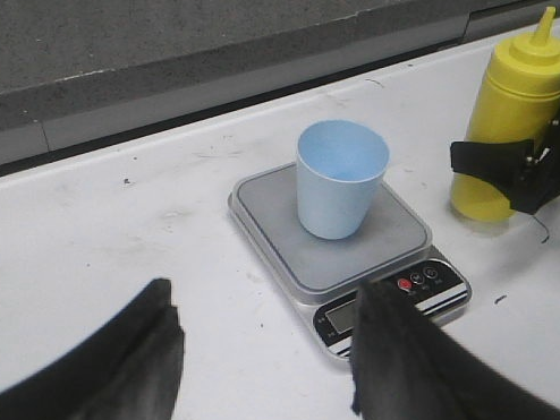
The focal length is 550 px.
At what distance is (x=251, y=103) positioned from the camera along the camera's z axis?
672 millimetres

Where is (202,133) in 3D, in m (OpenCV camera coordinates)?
(-0.088, -0.087, 0.625)

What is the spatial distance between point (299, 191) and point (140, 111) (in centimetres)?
23.5

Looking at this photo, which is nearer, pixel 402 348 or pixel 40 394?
pixel 40 394

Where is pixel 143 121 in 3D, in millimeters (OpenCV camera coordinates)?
(-151, -98, 610)

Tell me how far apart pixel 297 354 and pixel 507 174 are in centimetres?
22.5

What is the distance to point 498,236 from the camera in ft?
1.770

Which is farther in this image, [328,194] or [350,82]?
[350,82]

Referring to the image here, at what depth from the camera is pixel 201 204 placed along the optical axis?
549 mm

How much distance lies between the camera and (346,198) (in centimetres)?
43.1

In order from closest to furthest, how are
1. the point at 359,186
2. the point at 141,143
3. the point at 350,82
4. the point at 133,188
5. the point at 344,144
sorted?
the point at 359,186, the point at 344,144, the point at 133,188, the point at 141,143, the point at 350,82

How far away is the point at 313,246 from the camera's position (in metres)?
0.474

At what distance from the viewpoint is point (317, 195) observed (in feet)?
1.432

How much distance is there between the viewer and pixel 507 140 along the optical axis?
0.461m

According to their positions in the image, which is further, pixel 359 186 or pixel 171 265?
pixel 171 265

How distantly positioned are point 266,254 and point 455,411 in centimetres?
40.5

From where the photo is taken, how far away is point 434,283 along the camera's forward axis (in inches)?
18.73

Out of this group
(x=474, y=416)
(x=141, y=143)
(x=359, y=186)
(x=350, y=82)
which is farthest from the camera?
(x=350, y=82)

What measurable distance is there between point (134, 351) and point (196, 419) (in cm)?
34.1

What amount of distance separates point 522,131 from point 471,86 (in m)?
0.287

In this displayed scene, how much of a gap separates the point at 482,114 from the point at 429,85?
0.256 metres

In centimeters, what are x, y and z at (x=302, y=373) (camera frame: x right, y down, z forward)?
(1.7, 12.5, 43.2)

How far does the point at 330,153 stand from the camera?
1.560 feet
